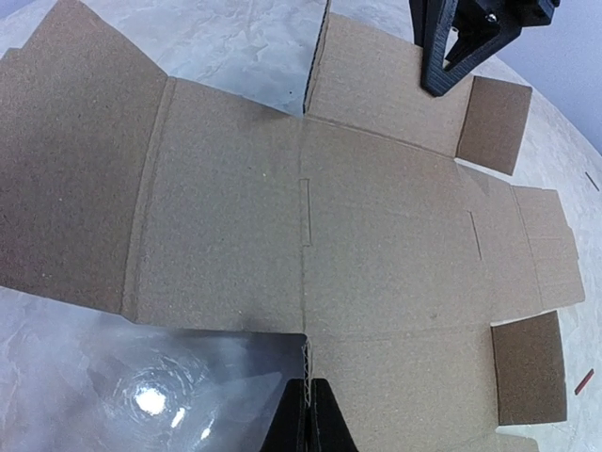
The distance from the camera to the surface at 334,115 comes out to 16.7 cm.
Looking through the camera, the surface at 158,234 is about 11.5 cm away.
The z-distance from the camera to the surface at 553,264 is 19.2 cm.
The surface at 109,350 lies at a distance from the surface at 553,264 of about 27.5 cm.
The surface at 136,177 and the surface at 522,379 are 19.8 cm apart.
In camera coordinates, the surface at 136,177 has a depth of 11.6 cm.
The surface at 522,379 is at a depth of 12.8 cm.
